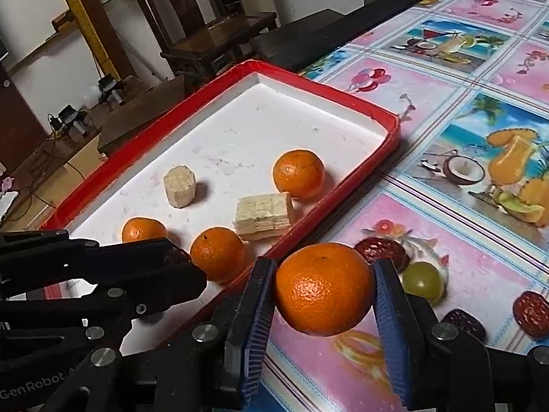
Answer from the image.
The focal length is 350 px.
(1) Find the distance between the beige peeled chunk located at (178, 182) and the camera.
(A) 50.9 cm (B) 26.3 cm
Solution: B
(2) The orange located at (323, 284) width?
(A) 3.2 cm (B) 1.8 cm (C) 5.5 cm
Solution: A
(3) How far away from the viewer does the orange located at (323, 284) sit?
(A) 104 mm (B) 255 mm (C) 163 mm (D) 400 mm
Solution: A
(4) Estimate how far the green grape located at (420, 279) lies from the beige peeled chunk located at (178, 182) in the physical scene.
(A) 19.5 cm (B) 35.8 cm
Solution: A
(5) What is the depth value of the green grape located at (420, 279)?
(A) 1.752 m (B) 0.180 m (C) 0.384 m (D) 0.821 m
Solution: B
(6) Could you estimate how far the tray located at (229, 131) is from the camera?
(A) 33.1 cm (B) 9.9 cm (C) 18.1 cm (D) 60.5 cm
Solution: A
